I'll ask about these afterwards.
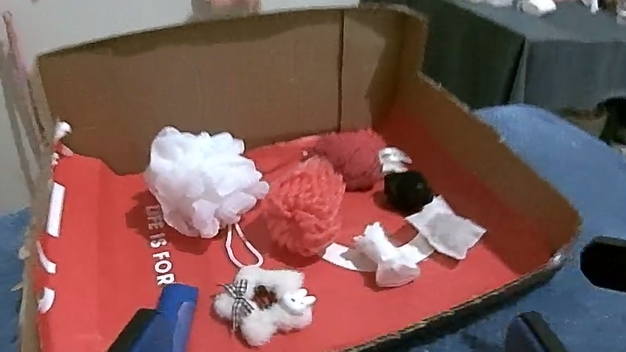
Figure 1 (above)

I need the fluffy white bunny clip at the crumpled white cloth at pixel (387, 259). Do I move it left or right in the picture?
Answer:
right
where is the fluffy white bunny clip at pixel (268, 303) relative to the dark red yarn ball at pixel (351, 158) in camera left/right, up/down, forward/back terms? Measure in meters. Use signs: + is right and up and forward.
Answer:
-0.058, -0.102, -0.115
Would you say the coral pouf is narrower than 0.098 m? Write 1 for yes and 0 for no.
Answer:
1
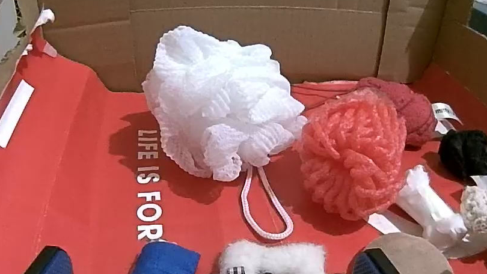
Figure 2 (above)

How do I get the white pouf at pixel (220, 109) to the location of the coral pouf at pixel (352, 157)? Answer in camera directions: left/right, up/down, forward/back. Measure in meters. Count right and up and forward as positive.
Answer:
0.060, -0.023, -0.015
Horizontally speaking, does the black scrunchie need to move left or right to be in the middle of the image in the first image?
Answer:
left
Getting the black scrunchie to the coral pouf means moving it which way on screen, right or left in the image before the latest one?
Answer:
left
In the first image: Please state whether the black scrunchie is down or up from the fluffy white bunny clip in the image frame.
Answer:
up
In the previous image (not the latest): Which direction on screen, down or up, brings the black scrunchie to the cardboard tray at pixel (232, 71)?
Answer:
up
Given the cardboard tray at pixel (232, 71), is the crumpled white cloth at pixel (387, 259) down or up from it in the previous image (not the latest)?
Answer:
down
